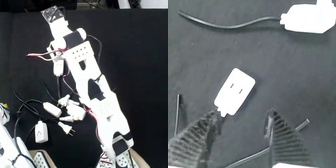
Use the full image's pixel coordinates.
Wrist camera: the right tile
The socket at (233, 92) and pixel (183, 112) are 0.073 metres apart.
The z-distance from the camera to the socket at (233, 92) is 0.208 metres.
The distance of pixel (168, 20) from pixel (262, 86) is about 0.143 metres.
